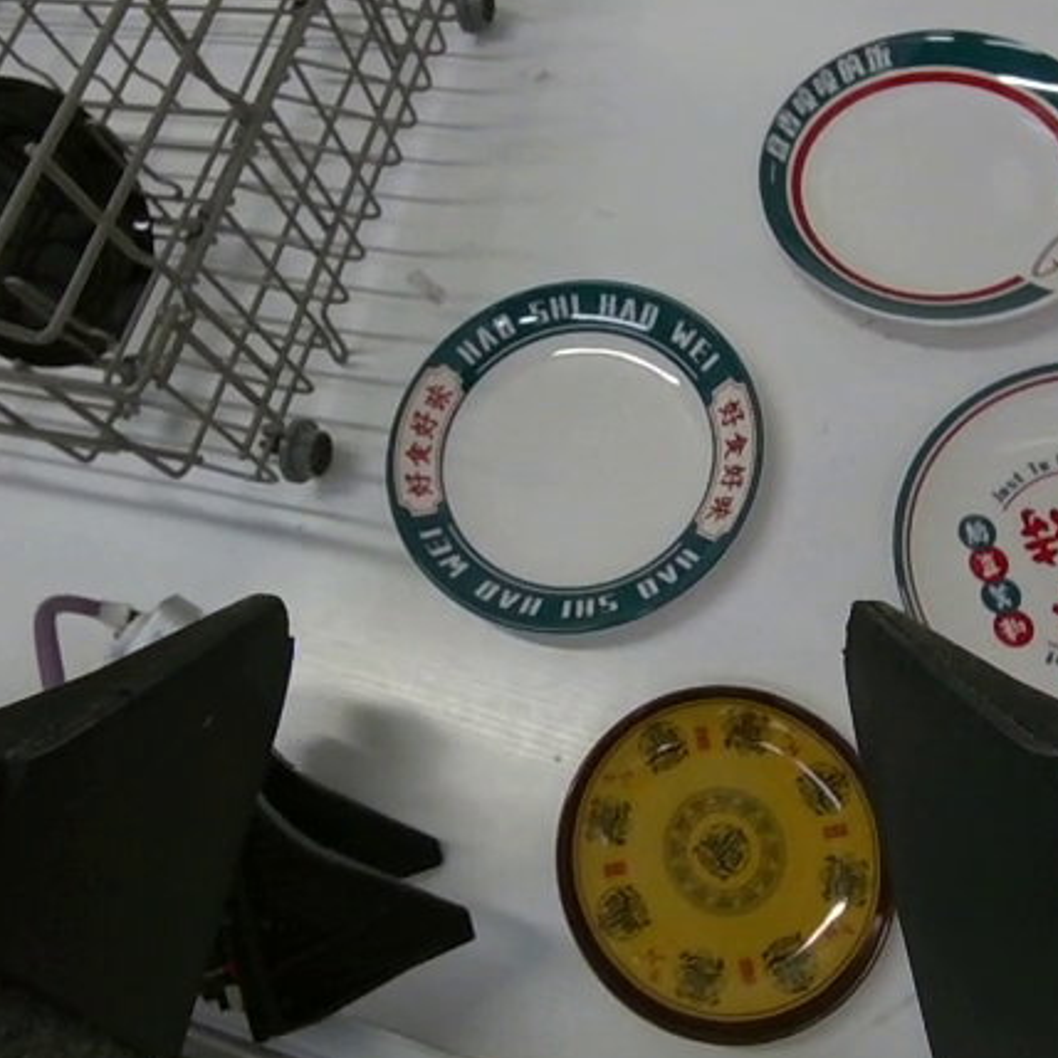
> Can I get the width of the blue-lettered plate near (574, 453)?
It's about 19.7 centimetres across.
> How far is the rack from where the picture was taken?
I'd estimate 66.5 centimetres.
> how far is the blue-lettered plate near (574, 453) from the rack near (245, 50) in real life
Straight line: 39.4 centimetres.
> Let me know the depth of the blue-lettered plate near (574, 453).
It's roughly 52.0 centimetres from the lens.
